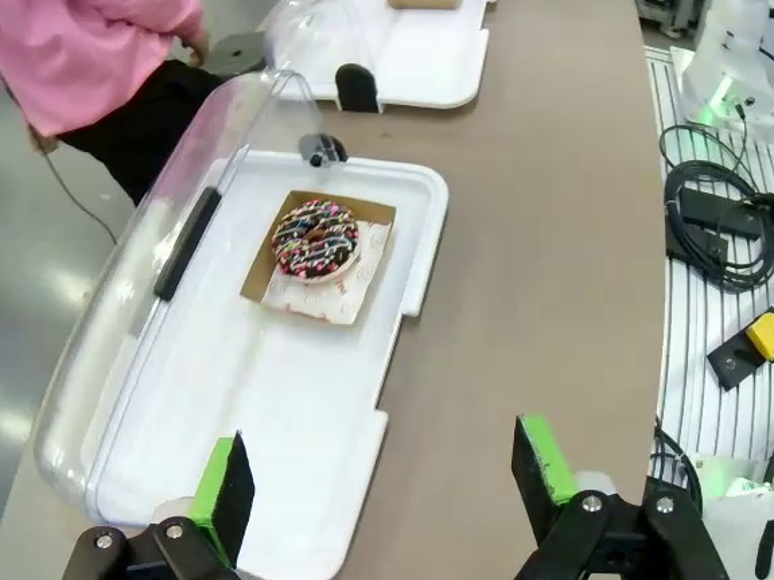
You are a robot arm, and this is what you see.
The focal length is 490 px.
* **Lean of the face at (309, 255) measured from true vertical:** 83°
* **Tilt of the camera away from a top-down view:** 27°
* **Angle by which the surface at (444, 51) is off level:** 1°
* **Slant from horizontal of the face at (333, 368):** 1°
